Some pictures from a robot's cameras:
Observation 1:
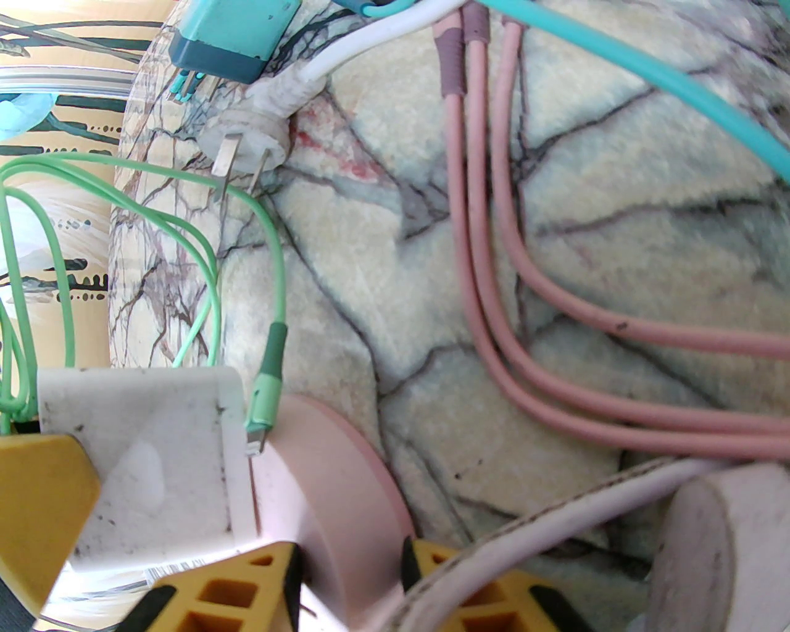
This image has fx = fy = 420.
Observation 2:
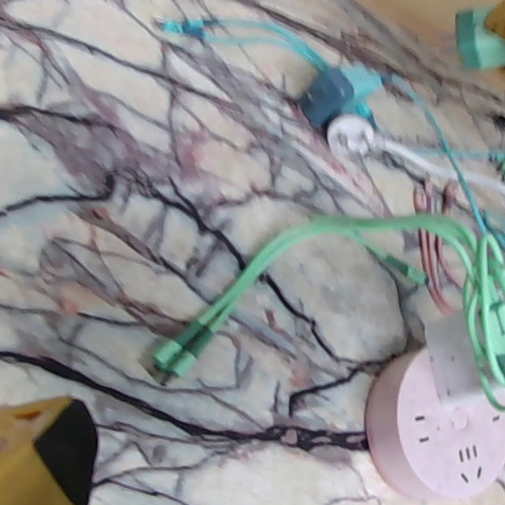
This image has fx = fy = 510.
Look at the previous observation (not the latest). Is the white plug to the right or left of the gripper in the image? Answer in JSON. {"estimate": "left"}
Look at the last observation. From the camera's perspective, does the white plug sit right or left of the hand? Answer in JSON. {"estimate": "right"}
